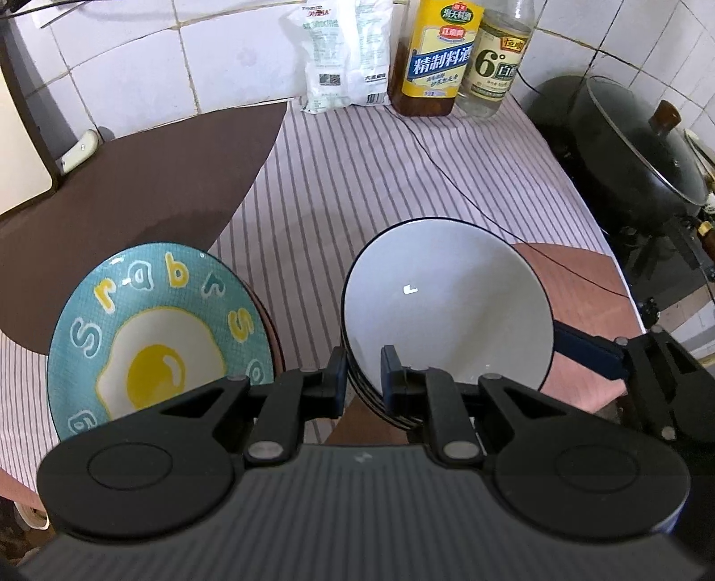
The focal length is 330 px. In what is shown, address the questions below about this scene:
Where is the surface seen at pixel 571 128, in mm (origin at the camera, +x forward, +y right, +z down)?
(368, 299, -222)

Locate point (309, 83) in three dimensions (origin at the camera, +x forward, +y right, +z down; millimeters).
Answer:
(329, -59, -231)

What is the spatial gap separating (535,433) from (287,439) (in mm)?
54

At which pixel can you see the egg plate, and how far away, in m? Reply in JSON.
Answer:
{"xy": [157, 335], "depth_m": 0.241}

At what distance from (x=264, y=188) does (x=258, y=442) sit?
29.8 centimetres

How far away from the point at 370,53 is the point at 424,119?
4.44 inches

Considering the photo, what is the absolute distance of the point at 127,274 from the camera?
0.237 metres

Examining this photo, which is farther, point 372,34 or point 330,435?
point 372,34

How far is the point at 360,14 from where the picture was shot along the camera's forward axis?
10.73 inches

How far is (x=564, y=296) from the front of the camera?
314 mm

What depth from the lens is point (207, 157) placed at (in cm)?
32.9

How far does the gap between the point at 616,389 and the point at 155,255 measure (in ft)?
1.570

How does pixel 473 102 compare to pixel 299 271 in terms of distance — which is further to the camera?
pixel 473 102

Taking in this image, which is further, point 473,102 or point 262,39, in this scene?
point 473,102

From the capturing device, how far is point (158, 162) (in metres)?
0.322

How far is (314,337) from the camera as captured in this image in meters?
0.271

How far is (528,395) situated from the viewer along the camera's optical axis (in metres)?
0.079

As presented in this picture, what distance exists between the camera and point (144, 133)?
33.8 cm
